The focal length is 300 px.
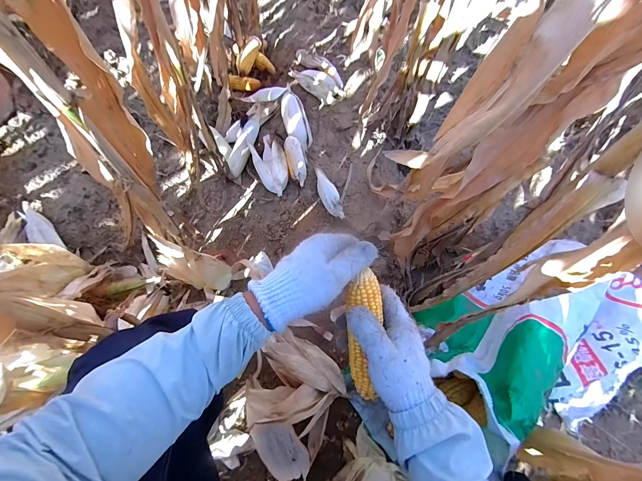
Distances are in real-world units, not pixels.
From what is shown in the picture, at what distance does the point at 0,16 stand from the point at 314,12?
135.4 cm

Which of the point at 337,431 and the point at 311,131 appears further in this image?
the point at 311,131

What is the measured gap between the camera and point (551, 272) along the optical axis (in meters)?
0.35

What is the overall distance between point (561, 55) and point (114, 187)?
0.67 metres

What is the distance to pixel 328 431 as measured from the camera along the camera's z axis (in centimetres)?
70.7

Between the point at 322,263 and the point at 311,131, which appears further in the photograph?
the point at 311,131

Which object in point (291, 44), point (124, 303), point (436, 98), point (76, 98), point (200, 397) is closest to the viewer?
point (200, 397)

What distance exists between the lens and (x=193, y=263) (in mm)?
668

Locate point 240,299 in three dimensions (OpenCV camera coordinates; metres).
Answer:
(-0.080, 0.059, 0.295)

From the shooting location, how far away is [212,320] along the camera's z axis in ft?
0.92

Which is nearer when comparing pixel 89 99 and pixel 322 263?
pixel 322 263

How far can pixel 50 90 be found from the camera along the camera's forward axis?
37.7 centimetres

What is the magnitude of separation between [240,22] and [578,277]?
1320 millimetres

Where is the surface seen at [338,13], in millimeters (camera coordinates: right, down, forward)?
(85, -1095, 1431)

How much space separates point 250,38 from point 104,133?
0.98m

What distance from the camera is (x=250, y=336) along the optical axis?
294 millimetres

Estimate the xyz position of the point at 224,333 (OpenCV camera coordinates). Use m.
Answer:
(-0.090, 0.087, 0.278)

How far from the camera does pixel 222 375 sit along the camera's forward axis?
0.950 ft

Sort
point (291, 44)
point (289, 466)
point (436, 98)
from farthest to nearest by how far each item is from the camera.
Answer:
point (291, 44) → point (436, 98) → point (289, 466)

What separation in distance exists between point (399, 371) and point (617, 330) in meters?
0.69

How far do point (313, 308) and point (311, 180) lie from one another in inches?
28.64

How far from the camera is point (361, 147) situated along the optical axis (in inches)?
41.31

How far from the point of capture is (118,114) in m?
0.50
